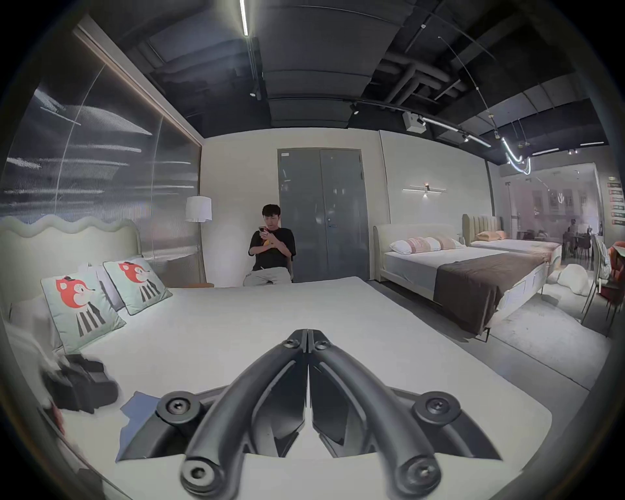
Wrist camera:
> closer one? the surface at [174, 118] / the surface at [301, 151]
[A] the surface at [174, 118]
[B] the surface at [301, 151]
A
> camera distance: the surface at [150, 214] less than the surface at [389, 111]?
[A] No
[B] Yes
B
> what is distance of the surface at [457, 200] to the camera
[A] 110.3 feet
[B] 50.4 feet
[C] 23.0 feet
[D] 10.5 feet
D
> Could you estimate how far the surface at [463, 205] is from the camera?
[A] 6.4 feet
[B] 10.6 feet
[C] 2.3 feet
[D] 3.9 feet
B
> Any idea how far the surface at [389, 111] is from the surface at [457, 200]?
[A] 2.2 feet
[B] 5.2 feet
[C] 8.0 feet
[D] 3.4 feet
C
